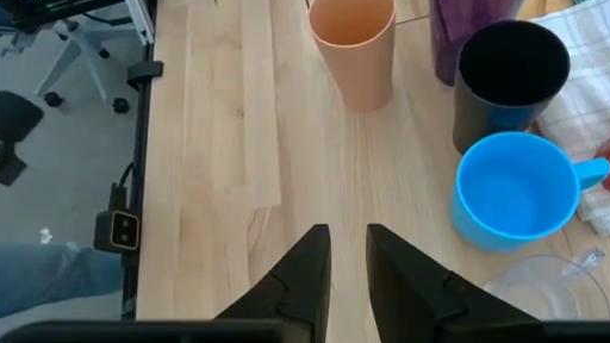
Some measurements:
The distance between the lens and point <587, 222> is 14.9 inches.
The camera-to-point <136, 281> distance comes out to 19.3 inches.
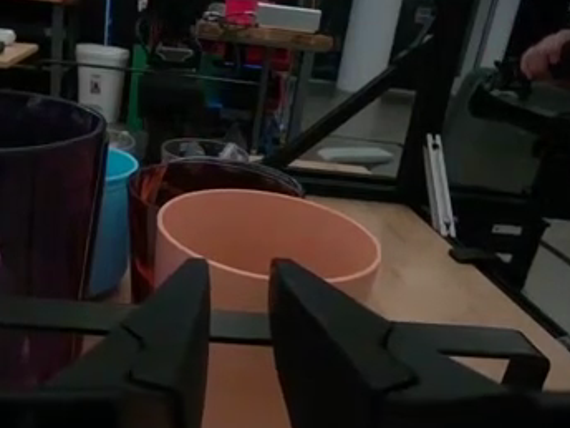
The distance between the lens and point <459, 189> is 34.4 inches.
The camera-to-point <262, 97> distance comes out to 135.5 inches.
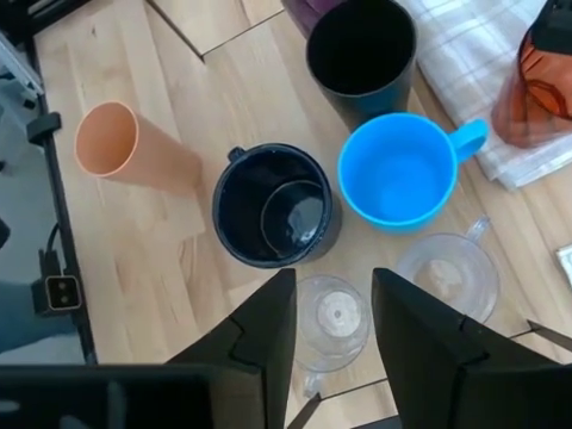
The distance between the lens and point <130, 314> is 19.4 inches.
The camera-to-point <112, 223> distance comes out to 20.6 inches.
